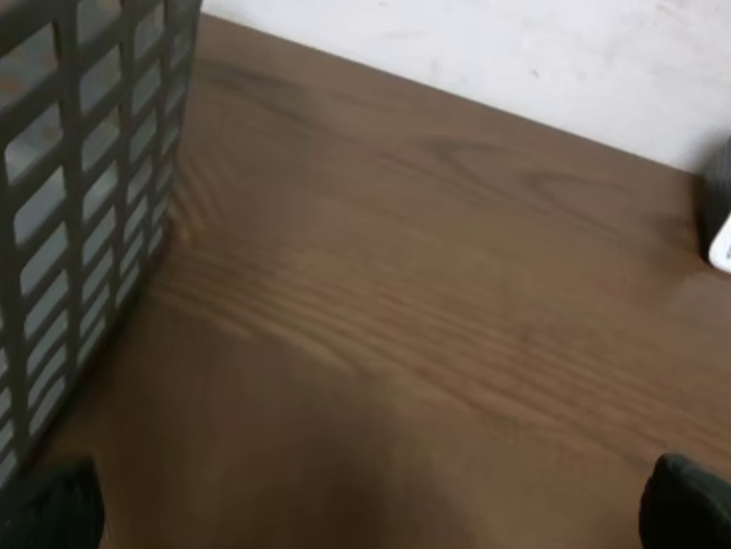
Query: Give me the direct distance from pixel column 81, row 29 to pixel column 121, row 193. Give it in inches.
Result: 3.0 inches
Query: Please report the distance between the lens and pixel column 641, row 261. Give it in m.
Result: 0.496 meters
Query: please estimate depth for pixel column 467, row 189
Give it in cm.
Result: 50.9 centimeters
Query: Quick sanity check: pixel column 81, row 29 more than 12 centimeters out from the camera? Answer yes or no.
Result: yes
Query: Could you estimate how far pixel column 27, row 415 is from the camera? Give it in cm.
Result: 24.4 centimeters
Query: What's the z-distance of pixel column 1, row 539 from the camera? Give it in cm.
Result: 7.5 centimeters
